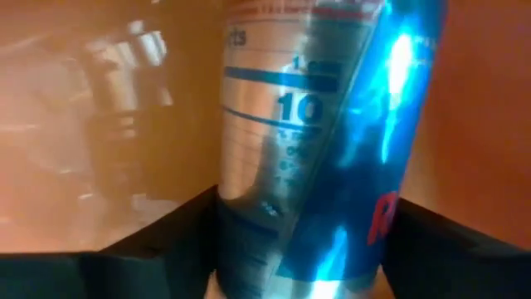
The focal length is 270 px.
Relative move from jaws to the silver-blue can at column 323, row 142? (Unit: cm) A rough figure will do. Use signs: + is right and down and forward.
[0, -4, -4]
